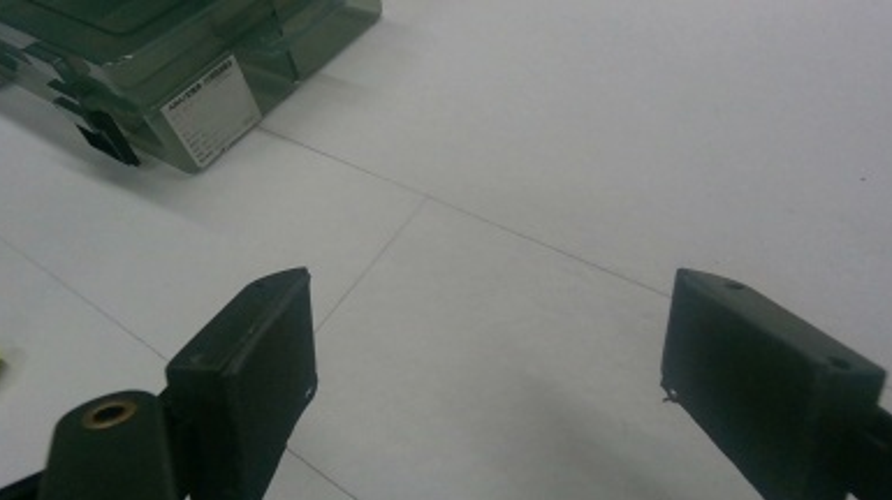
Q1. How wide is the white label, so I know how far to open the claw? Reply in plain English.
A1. My estimate is 3.2 cm.

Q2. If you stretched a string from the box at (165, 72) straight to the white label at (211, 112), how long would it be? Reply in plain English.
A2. I get 2.1 cm.

